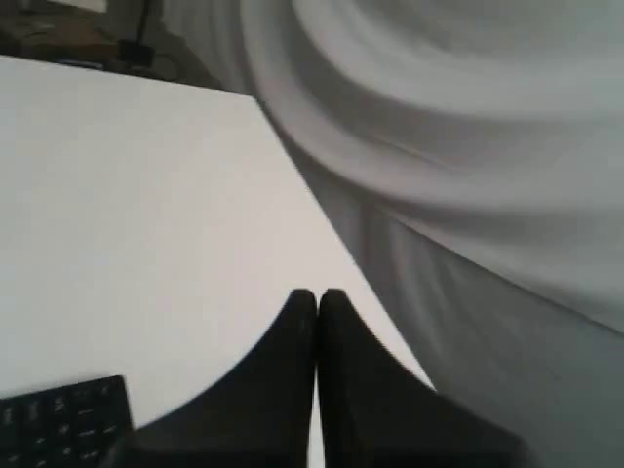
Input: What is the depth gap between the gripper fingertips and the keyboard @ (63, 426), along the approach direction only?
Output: roughly 22.9 cm
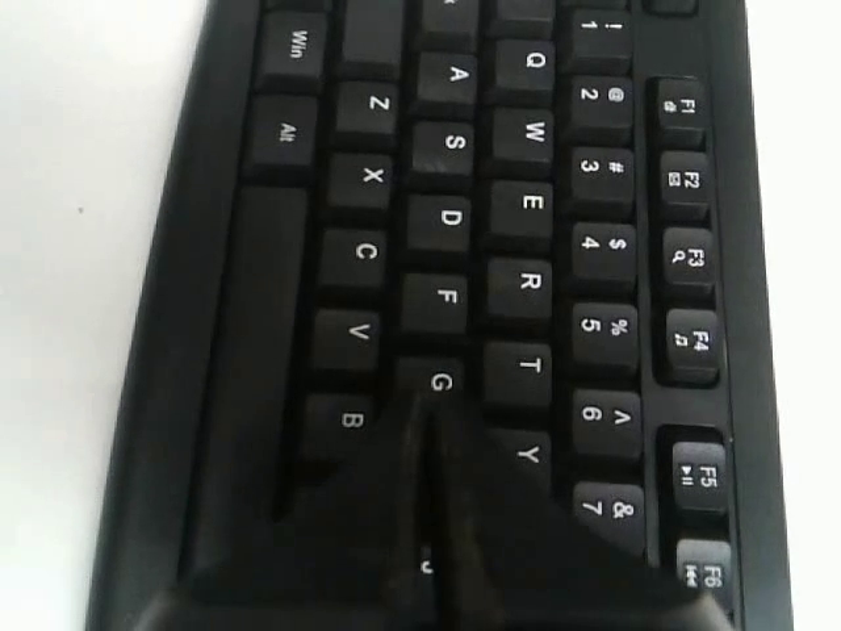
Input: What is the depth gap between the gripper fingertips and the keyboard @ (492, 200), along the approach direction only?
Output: roughly 4.7 cm
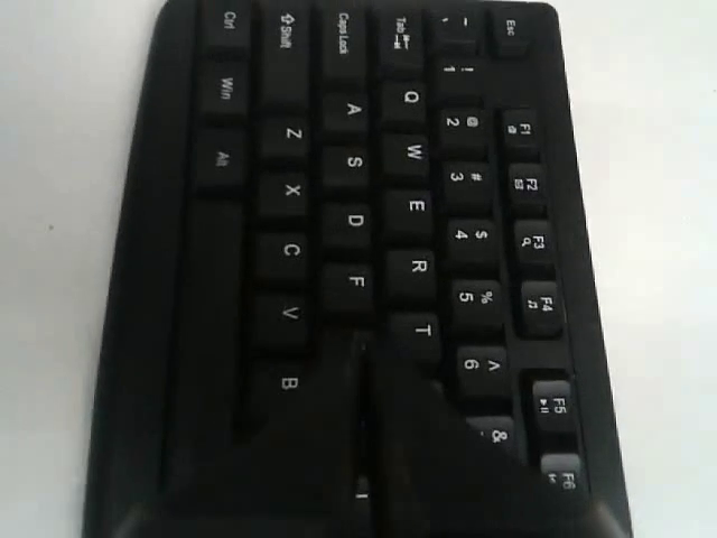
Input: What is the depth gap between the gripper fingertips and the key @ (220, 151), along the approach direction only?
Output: roughly 6.8 cm
